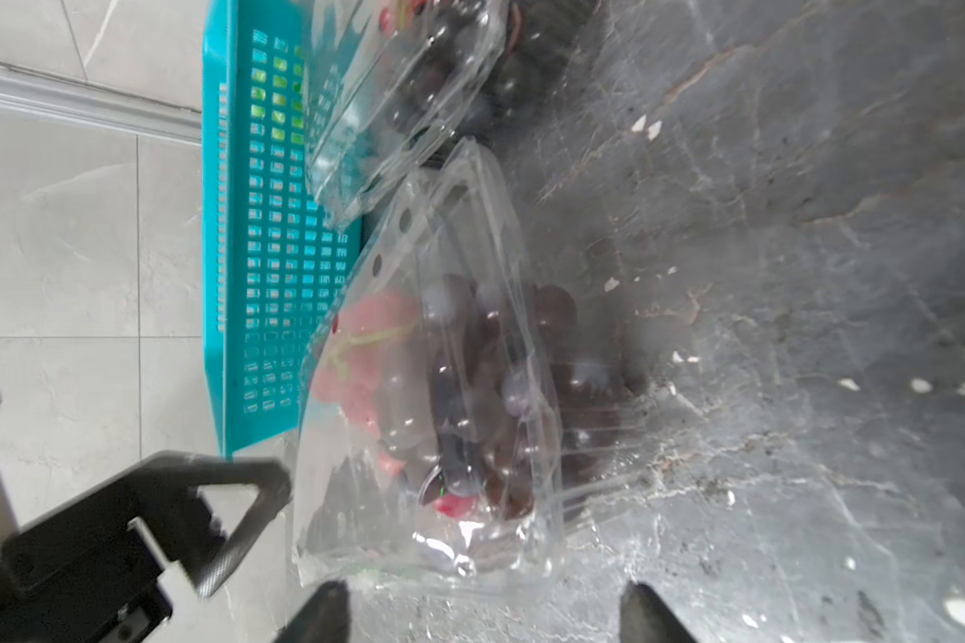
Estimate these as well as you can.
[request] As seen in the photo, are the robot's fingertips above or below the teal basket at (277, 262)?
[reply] Below
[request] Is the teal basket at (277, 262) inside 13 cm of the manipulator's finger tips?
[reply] No
